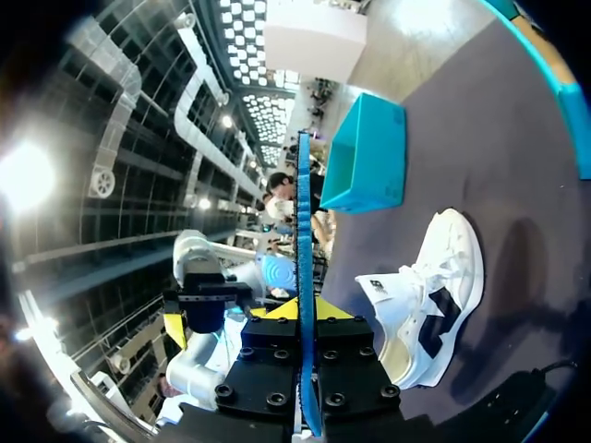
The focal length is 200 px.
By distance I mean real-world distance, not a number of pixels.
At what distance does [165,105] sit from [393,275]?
6045 mm

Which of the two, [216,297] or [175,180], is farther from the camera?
[175,180]

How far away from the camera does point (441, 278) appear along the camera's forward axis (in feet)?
0.639

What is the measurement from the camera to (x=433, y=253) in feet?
0.712

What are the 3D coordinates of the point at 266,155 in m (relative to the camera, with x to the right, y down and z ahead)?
(-1.675, -2.841, 7.273)

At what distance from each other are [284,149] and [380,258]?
7129mm

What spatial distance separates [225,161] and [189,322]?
7.935m

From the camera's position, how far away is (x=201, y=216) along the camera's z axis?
6.611 meters

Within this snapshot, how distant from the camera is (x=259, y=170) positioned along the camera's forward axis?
296.69 inches

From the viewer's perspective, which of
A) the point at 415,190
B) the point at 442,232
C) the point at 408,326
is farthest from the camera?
the point at 415,190

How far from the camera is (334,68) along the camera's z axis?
164.25 inches

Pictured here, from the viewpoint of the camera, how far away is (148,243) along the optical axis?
4.206m

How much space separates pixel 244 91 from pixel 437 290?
8.365m

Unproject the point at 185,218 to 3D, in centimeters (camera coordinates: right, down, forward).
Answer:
(-432.6, -29.6, 584.8)

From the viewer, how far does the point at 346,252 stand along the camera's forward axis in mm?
772

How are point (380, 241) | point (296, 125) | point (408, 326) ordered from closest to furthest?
point (408, 326) < point (380, 241) < point (296, 125)

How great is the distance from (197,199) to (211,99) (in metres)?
3.676

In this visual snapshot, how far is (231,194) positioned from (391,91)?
690.1cm

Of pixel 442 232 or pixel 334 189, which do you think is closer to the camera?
pixel 442 232

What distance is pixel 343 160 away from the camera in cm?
78.9

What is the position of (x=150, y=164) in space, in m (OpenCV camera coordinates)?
(-4.187, -1.640, 3.682)

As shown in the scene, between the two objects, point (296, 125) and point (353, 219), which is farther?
point (296, 125)

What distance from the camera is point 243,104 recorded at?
20.970ft
